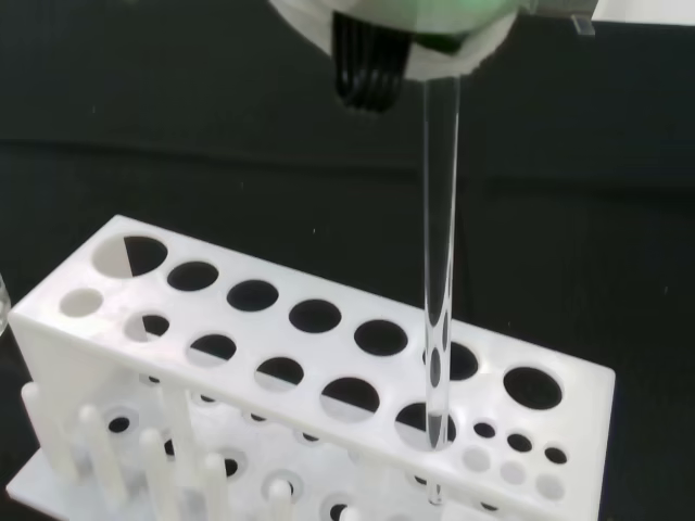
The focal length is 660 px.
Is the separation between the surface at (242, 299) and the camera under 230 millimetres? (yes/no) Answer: no
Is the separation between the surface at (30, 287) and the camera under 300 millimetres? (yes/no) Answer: no
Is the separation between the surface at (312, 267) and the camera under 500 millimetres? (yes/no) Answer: yes
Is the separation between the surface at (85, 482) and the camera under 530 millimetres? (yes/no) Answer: yes
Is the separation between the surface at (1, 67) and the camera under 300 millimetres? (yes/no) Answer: no
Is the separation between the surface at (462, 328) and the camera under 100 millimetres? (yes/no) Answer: no
